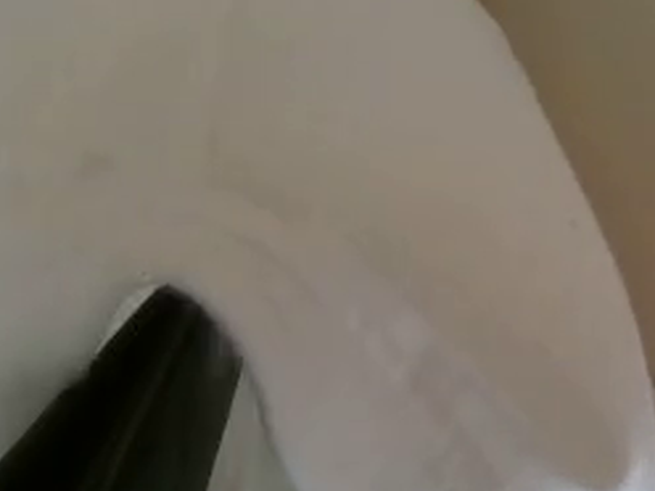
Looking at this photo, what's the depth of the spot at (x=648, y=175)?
Approximately 221 millimetres.
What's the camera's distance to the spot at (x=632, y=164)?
Approximately 226 millimetres.
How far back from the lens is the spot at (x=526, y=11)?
Approximately 262 millimetres.
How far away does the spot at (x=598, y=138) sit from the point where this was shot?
Approximately 235 millimetres.
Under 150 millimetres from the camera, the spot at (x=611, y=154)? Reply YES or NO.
NO.
